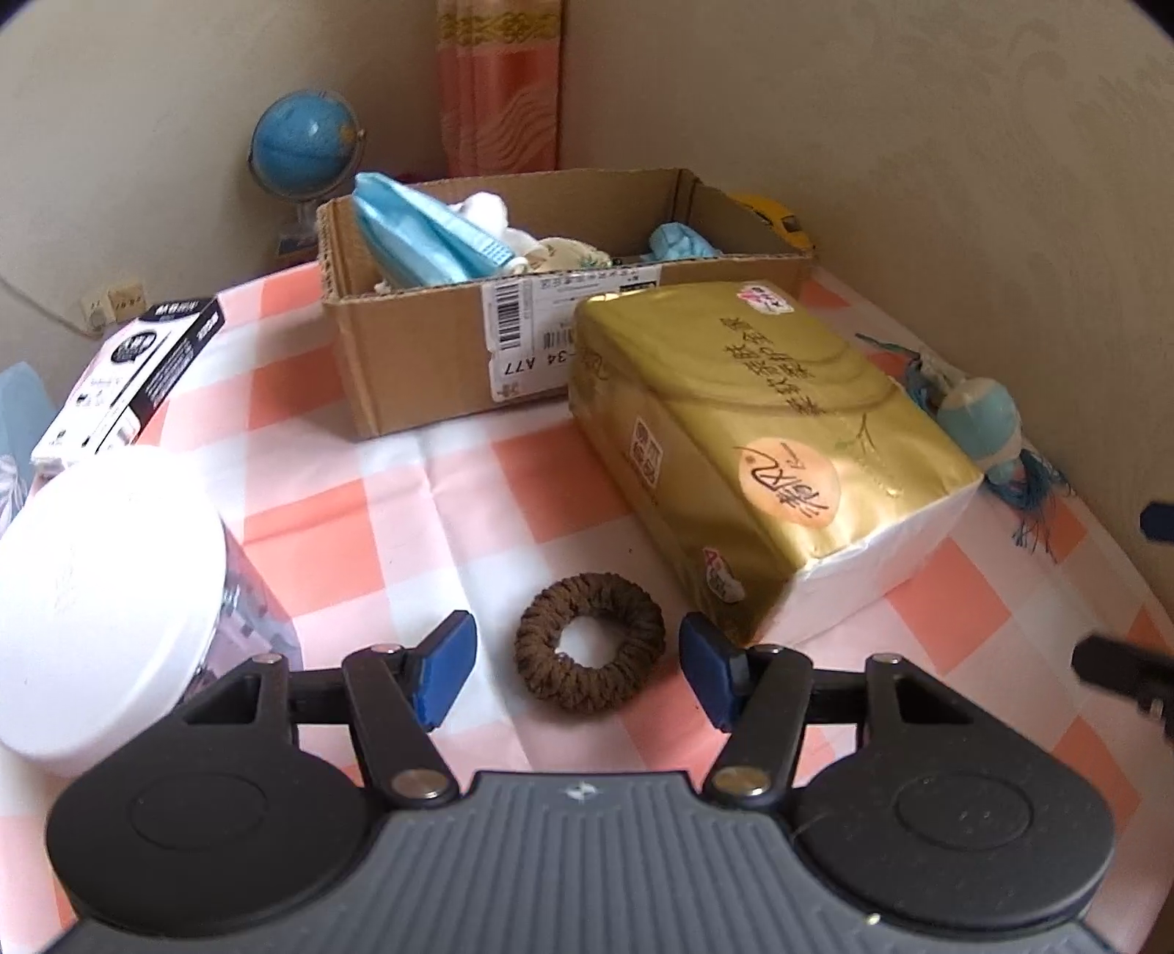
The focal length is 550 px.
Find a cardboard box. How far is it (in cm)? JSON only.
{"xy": [422, 356], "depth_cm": 20.2}
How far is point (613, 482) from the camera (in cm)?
21.6
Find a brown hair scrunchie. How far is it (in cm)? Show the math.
Location: (585, 690)
Opposite edges: (529, 607), (648, 676)
Size in the image = sqrt((648 - 529)^2 + (676 - 607)^2) = 138 px
Actual size: about 4.1 cm
Distance from the camera = focal length * actual size / size in the image = 550 * 4.1 / 138 = 16.3 cm
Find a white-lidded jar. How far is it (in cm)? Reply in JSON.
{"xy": [132, 597], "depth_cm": 9.7}
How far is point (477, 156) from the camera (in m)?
0.688
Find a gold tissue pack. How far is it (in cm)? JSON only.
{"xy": [792, 485], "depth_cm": 13.7}
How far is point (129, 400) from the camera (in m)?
0.218
